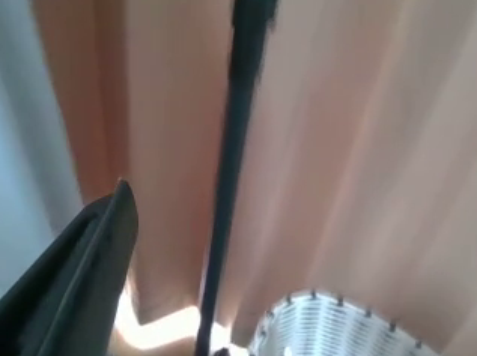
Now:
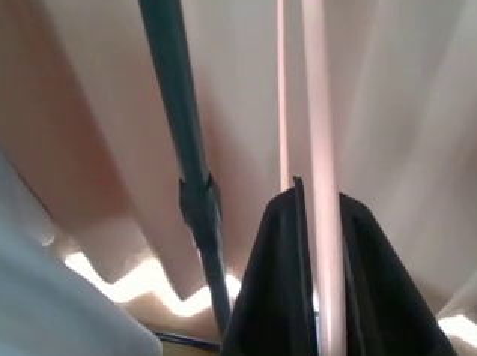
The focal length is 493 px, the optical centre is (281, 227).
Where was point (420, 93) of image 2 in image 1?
[461, 40]
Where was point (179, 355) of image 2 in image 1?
out of view
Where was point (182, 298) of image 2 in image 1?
[142, 321]
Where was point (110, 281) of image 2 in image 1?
hidden
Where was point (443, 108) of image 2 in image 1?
out of view
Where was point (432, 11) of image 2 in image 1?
out of view
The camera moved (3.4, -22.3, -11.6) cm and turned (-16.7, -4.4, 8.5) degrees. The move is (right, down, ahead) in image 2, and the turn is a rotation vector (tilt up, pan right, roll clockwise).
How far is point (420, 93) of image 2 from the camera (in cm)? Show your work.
Match in image 1: (461, 40)
Lens distortion: small
Corrected for the turn = (461, 40) rotated by (16.7, 4.4, -8.5) degrees = (496, -197)
Disparity in y = -197 - 93 = -290 px
Pixels from centre = -197 - 227 = -424 px
Depth = (focal length * move down - pixels from centre * move ahead) / disparity = (493 * (-22.3) - (-424) * (-11.6)) / (-290) = (-10993.9 - 4918.4) / (-290) = -15912.3 / (-290) = 54.9 cm
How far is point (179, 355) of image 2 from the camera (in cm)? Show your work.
Match in image 1: out of view, so can't triangulate
Estimated depth ~ 106.5 cm
